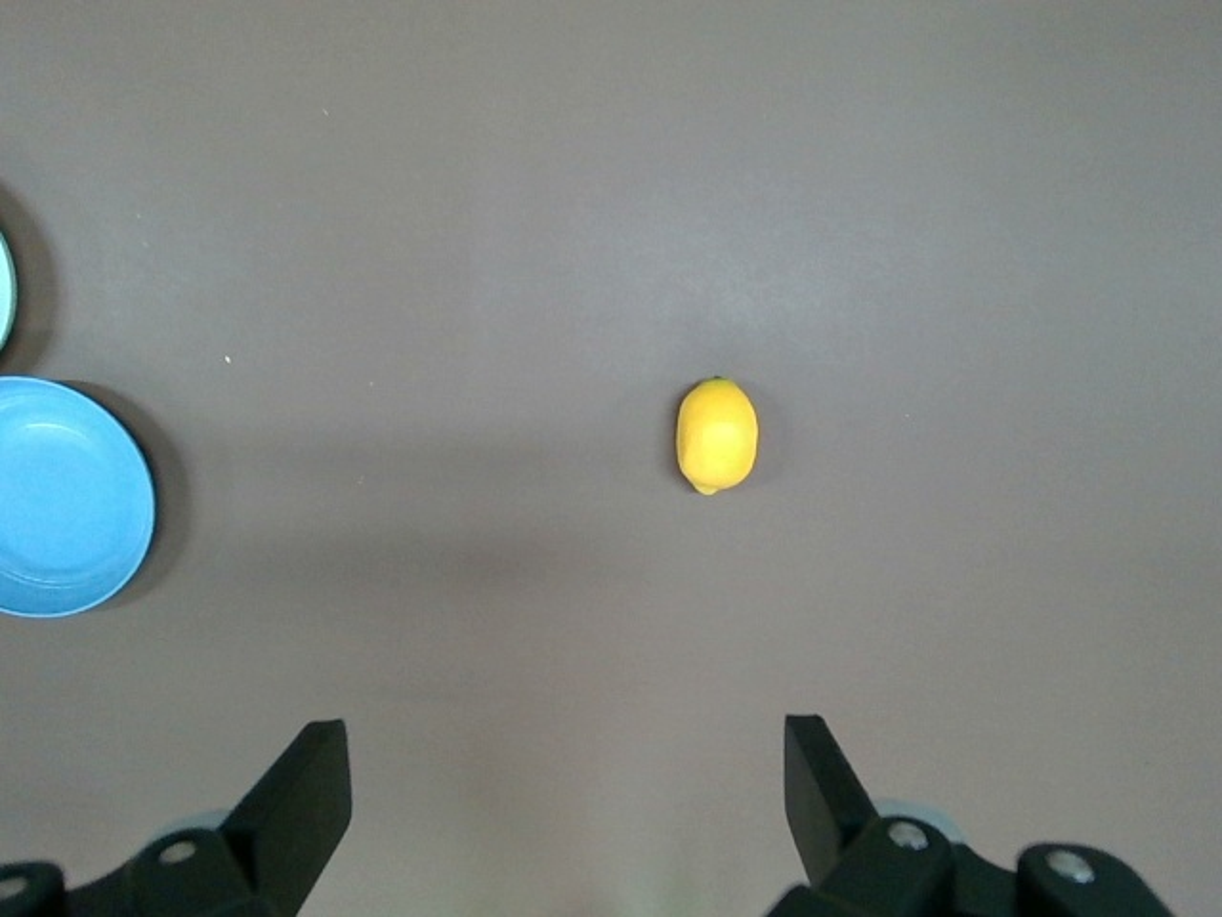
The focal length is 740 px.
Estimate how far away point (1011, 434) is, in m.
0.607
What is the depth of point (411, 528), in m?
0.619
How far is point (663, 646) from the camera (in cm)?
63.6
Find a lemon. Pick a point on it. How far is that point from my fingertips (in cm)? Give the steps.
Where the fingertips would meet: at (567, 730), depth ≈ 16.4 cm
Lemon: at (718, 428), depth ≈ 54.9 cm
Forward = object depth - fingertip depth = 54.9 - 16.4 = 38.5 cm
Right of the fingertips ≈ 8.7 cm
Down from the fingertips ≈ -8.4 cm
Total distance = sqrt(forward^2 + right^2 + down^2) = sqrt(38.5^2 + 8.7^2 + (-8.4)^2) = 40.4 cm
